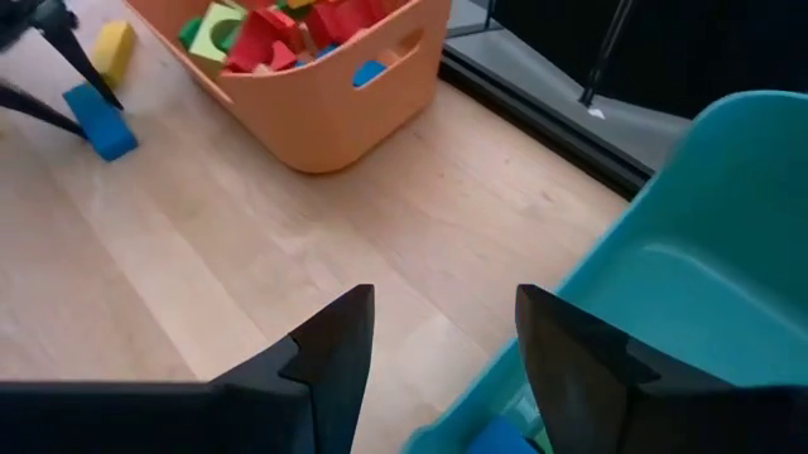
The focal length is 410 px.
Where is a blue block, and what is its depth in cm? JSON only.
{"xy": [114, 140], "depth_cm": 33.9}
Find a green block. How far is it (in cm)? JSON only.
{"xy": [217, 20], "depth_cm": 36.4}
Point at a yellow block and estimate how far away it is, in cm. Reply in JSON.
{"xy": [116, 37], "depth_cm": 40.1}
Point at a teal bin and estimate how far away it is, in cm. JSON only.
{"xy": [691, 276], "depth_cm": 26.9}
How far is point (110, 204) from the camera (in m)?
0.325
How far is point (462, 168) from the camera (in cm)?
32.4
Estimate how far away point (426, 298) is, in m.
0.276
